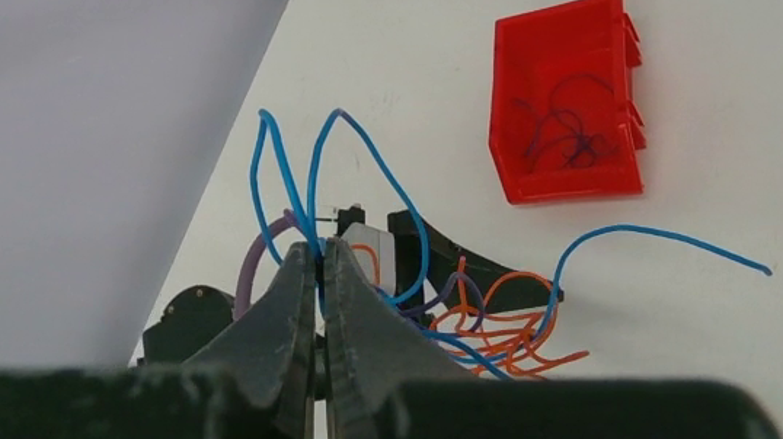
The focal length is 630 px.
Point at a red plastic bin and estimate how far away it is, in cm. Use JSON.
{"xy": [568, 138], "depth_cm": 61.7}
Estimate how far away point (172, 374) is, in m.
0.033
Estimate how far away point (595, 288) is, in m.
0.552
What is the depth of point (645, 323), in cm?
51.8
